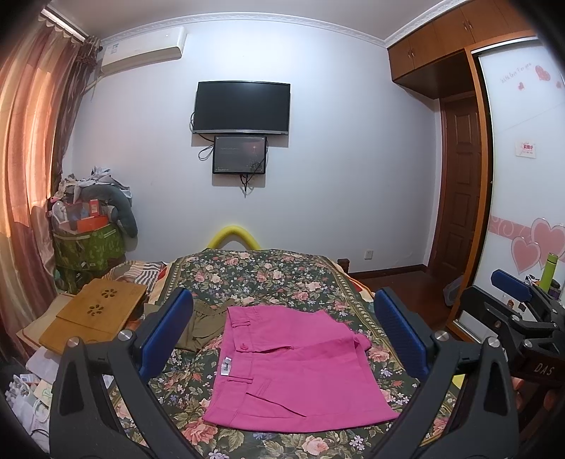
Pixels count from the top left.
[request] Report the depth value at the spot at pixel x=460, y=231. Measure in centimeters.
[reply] Looks like 164.8 centimeters.
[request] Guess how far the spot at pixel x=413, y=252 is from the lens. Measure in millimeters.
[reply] It's about 2146 millimeters away.
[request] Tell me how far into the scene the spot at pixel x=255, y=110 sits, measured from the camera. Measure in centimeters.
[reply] It's 144.6 centimeters away.
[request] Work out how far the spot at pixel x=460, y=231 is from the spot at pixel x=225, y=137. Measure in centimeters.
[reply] Around 232.5 centimeters.
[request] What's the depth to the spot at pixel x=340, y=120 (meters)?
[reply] Roughly 1.645 meters from the viewpoint.
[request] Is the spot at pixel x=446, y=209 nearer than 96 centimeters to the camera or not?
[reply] No.
